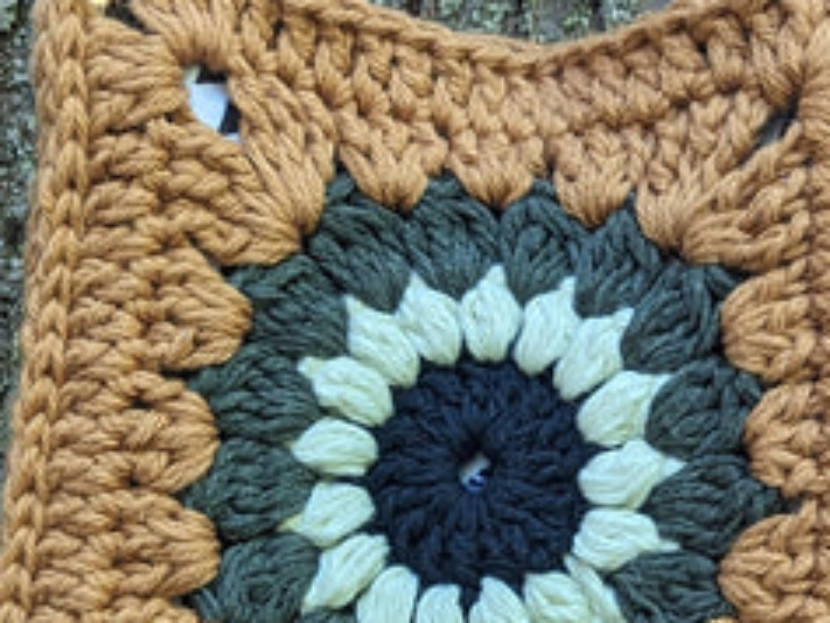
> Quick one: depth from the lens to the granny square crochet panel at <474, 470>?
About 19.9 inches.
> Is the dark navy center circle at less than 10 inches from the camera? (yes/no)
No.
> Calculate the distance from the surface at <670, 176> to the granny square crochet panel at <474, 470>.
About 2.5 inches.
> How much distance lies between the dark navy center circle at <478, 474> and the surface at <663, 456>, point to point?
About 1.3 inches.
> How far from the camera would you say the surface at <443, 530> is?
About 19.8 inches.
